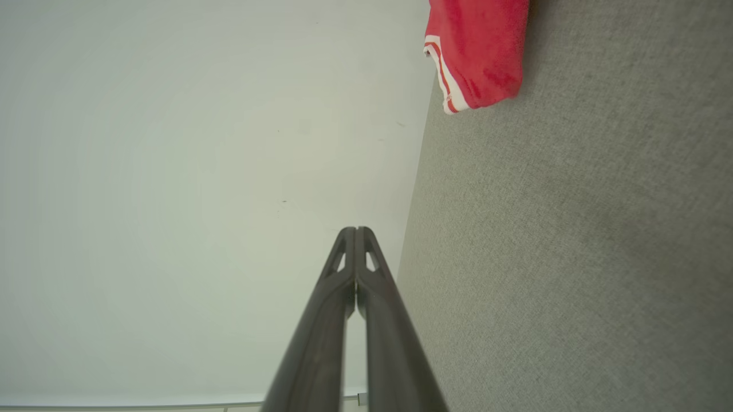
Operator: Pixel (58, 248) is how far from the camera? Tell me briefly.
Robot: Pixel (58, 248) has a depth from the camera of 568mm.
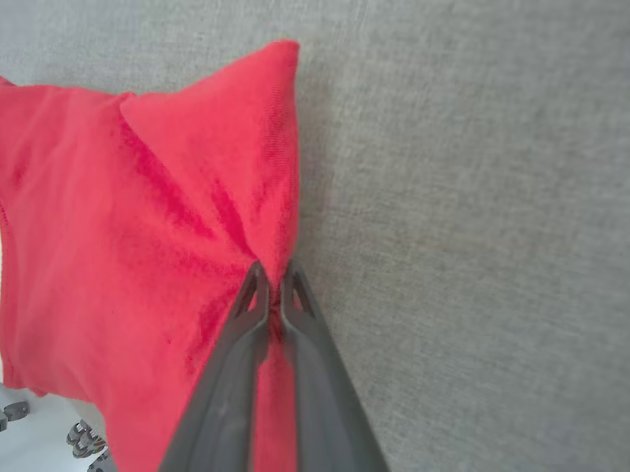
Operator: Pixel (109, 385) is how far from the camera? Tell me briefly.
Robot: Pixel (109, 385) has a depth from the camera of 124mm.
